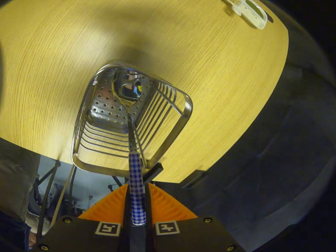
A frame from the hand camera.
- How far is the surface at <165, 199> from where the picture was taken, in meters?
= 0.101
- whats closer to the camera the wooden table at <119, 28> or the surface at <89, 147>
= wooden table at <119, 28>
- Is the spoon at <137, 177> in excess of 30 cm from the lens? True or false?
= False
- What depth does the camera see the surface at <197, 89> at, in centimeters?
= 21.9
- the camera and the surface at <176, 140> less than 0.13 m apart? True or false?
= False
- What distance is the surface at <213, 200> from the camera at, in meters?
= 0.492
